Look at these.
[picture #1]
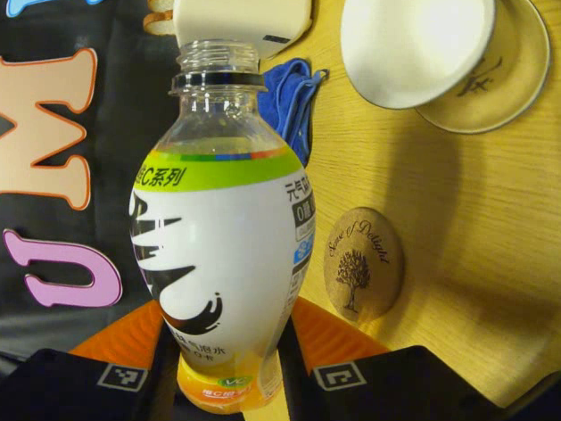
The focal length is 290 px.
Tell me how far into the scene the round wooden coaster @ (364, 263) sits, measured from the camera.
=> 0.176 metres.
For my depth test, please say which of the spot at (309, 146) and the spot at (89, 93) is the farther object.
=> The spot at (89, 93).
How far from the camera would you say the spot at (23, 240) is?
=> 0.479 metres.
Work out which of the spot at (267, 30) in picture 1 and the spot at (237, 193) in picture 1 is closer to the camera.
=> The spot at (237, 193) in picture 1.
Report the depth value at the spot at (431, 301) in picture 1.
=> 0.123 metres.
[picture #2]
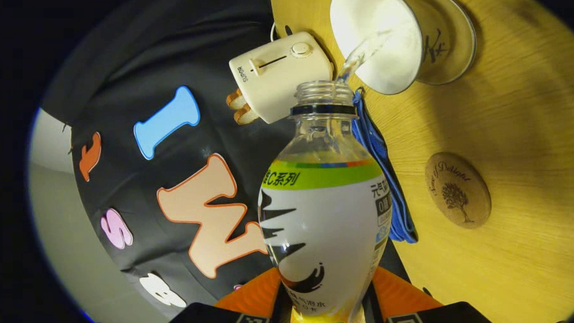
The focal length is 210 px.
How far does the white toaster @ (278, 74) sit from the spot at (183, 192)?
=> 0.514 metres.
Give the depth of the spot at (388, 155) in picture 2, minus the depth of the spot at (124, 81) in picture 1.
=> -0.160 metres.
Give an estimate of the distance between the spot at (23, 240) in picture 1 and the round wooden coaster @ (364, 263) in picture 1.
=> 0.728 metres.
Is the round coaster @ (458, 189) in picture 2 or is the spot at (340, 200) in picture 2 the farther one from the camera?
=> The round coaster @ (458, 189) in picture 2.
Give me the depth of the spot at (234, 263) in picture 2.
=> 0.596 metres.
